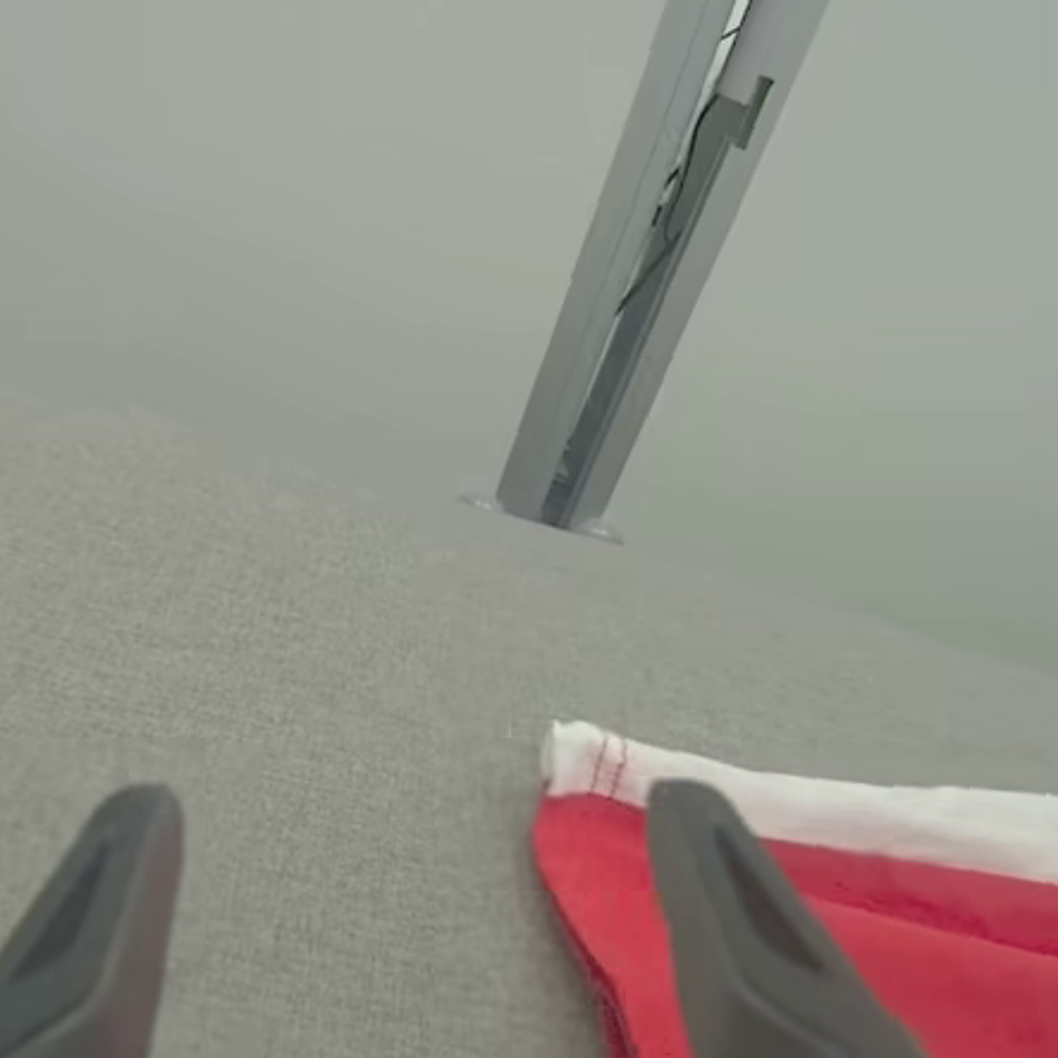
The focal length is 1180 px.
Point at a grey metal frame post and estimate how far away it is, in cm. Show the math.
Position in the image: (705, 115)
Opposite edges: (623, 131), (746, 184)
Apparent span = sqrt((746 - 623)^2 + (184 - 131)^2) = 134 px
Actual span: about 7.0 cm
Depth = focal length * actual span / apparent span = 1180 * 7.0 / 134 = 61.6 cm
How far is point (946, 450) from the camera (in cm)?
68.2
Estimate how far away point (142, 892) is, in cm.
9.2
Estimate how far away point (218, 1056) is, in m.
0.202
